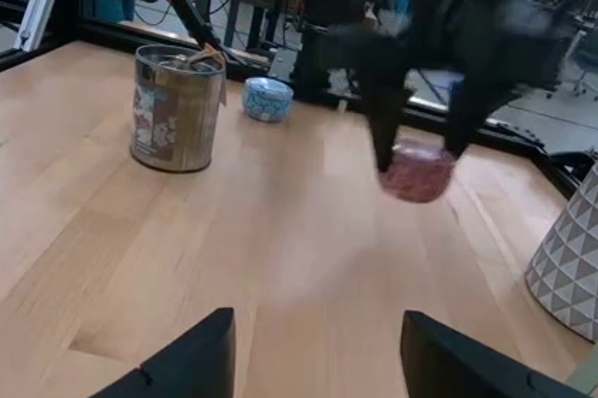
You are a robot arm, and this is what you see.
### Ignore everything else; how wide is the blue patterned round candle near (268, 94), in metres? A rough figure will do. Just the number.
0.06

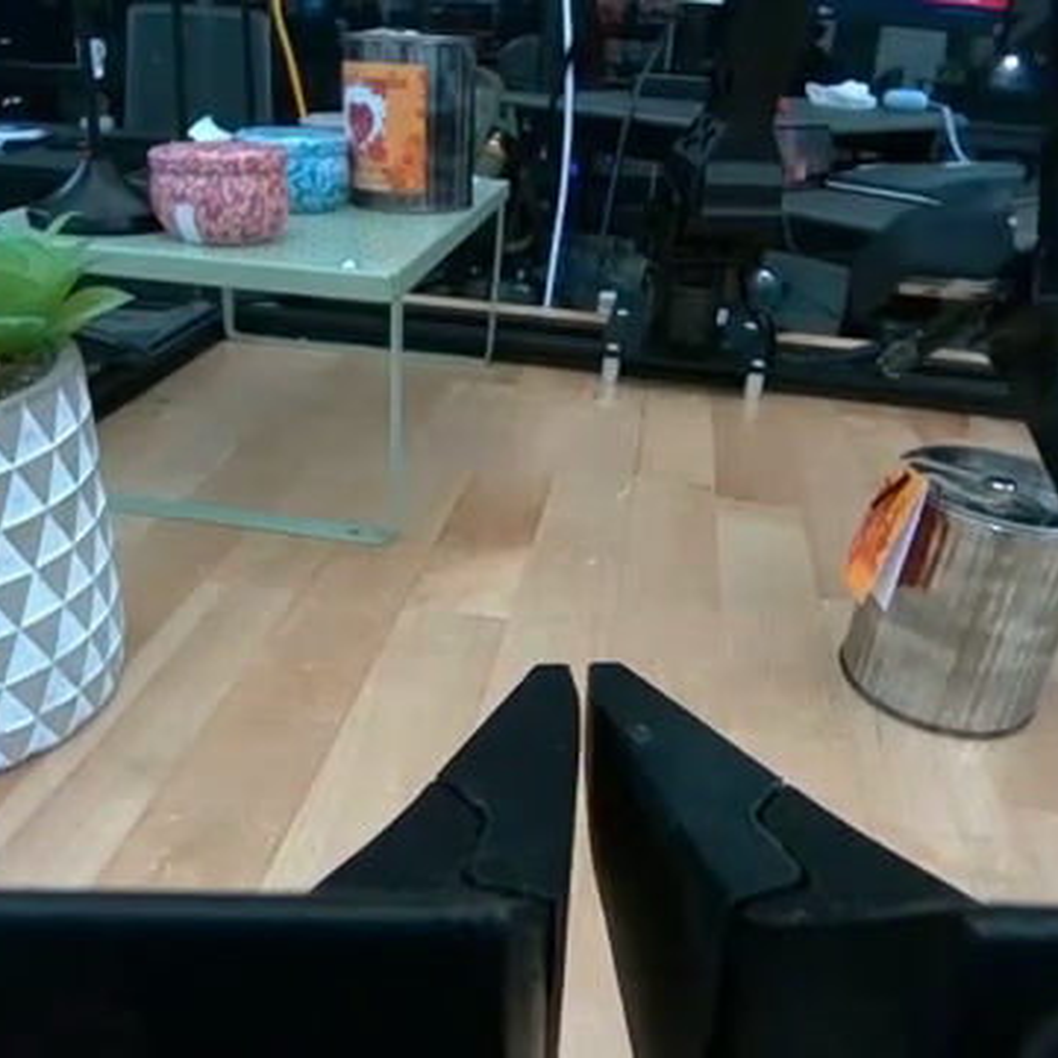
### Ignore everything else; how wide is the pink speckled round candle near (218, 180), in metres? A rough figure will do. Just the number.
0.04

